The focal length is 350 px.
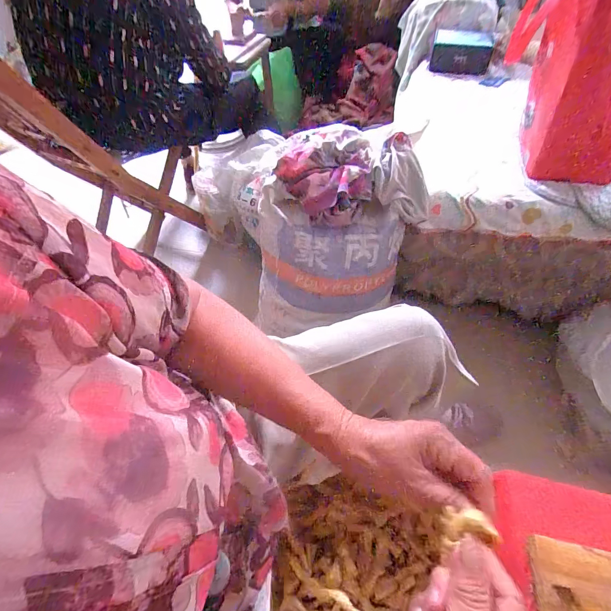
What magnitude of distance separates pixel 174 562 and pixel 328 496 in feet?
1.346

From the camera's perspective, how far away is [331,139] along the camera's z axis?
0.627 m

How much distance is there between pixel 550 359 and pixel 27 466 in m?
0.935

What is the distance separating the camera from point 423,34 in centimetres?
110.5

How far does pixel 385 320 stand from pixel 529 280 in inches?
19.05

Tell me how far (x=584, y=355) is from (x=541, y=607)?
0.636 meters

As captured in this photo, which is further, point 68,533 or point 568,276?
point 568,276

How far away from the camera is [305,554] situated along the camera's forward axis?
0.524 m

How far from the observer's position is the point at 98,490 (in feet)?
0.555

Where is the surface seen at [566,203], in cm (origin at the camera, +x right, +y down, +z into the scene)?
(45.9, -18.0, 61.0)

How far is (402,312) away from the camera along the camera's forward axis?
446mm

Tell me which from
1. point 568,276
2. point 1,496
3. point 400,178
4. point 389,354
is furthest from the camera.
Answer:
point 568,276

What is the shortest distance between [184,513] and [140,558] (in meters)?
0.031

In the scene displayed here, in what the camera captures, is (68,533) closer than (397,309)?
Yes

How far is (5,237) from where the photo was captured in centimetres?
16.1

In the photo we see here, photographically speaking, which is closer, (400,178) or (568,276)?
(400,178)

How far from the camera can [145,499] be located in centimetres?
18.4

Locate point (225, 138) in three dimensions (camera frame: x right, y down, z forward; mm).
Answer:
(-285, -595, 1236)

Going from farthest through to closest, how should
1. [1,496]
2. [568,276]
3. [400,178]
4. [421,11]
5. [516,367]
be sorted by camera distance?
[421,11], [516,367], [568,276], [400,178], [1,496]

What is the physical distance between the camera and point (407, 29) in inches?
44.70

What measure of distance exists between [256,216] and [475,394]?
793 millimetres

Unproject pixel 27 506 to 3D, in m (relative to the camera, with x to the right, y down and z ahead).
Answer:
(-0.115, 0.083, 0.143)

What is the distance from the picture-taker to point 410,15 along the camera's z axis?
43.58 inches
